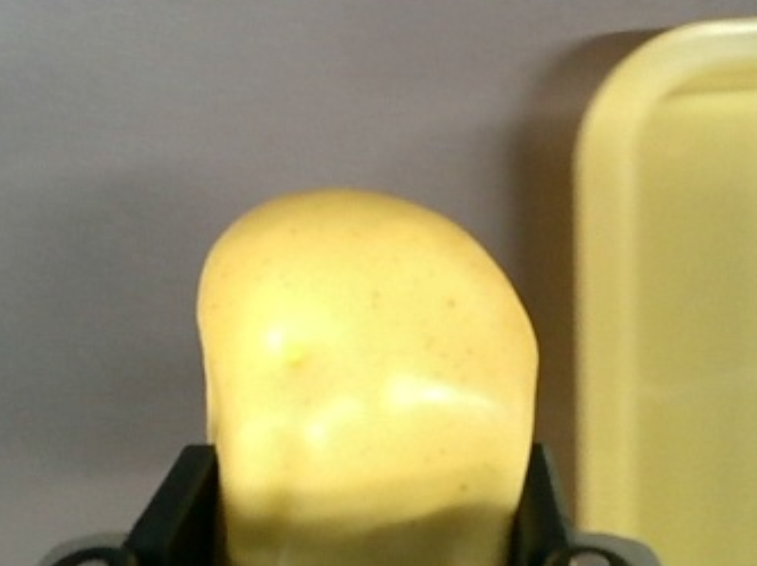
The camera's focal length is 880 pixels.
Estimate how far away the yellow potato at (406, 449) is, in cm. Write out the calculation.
Actual size ≈ 5.0 cm
Edges: (212, 459), (530, 443)
Apparent size = √((530 - 212)² + (459 - 443)²) = 318 px
Depth = focal length · actual size / apparent size = 880 · 5.0 / 318 = 13.8 cm
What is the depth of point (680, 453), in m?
0.270
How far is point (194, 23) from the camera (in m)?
0.227
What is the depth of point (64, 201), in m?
0.235
